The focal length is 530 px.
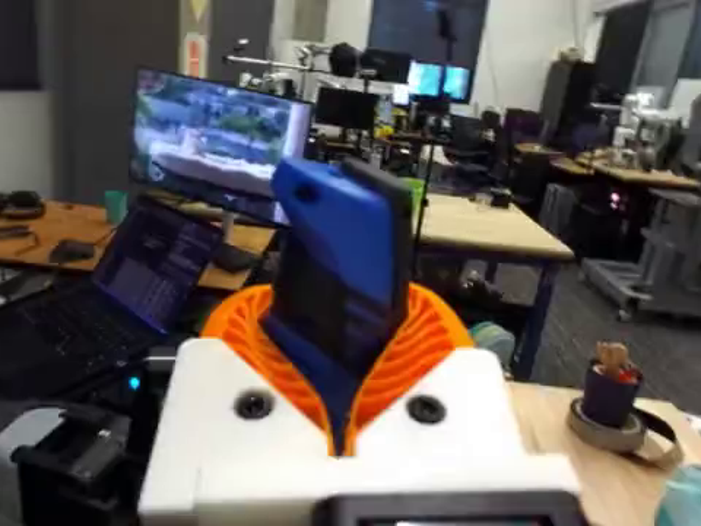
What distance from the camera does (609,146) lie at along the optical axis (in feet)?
19.160

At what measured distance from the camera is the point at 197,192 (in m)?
1.669

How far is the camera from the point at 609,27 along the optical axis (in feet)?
20.397

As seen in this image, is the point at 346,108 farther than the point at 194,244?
Yes

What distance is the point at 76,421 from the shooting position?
1.290 ft

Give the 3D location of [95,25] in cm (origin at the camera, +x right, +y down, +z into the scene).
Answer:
(-148.1, -138.2, 301.1)

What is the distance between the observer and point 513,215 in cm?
302.9

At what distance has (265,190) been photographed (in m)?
1.579

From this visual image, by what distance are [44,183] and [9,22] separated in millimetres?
914

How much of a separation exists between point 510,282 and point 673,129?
2.321 m

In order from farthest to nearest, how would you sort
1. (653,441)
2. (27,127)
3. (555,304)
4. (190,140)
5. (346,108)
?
(346,108), (555,304), (27,127), (190,140), (653,441)

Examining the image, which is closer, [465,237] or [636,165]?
[465,237]

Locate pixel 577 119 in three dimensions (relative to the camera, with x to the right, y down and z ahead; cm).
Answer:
(266.2, -169.7, 642.2)

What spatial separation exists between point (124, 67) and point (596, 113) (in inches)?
211.13

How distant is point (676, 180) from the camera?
4.422 m

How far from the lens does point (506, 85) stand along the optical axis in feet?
21.202

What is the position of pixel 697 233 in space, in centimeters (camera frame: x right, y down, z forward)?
(248.1, -21.6, 397.0)

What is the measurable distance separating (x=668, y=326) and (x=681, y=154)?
1509mm

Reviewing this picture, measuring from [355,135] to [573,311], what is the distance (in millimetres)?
3090

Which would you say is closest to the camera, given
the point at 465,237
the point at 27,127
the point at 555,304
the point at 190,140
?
the point at 190,140

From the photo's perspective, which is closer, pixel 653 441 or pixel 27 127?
pixel 653 441

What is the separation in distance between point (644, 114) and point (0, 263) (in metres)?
5.718

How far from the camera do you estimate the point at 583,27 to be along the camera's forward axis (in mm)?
6268
